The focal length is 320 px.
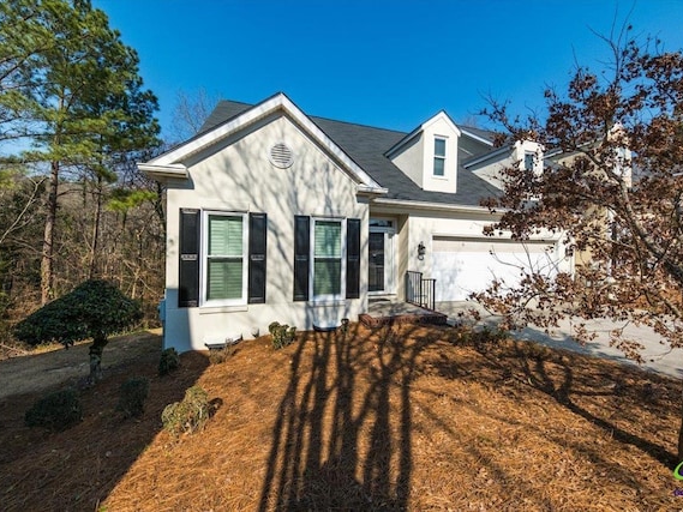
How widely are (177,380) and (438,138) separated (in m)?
9.93

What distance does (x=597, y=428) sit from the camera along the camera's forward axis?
3.17 metres

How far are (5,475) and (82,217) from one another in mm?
12927

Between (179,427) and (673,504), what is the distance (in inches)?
164

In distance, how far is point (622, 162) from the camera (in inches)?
121

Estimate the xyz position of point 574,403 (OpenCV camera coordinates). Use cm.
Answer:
(274, 174, 372)

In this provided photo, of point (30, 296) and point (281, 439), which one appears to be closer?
point (281, 439)

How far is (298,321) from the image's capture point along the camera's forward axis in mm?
6908

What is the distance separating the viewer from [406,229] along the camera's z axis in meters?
9.62

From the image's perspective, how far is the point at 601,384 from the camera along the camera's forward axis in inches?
168

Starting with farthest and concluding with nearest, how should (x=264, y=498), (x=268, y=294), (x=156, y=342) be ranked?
(x=156, y=342) → (x=268, y=294) → (x=264, y=498)

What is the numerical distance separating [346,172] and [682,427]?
631 cm

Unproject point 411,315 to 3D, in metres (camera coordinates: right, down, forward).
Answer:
(1.61, 1.38, 7.38)

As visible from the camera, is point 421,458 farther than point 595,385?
No

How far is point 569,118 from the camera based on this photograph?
311 cm

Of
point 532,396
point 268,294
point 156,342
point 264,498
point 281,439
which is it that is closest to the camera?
point 264,498

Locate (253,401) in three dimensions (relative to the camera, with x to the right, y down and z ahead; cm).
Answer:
(-107, 179, 402)

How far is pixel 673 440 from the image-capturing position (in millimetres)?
2907

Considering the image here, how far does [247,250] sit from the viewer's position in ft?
21.1

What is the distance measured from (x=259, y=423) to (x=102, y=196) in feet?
38.9

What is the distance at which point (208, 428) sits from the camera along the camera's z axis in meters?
3.51

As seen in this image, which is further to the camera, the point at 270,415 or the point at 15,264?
the point at 15,264

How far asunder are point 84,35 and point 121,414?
446 inches
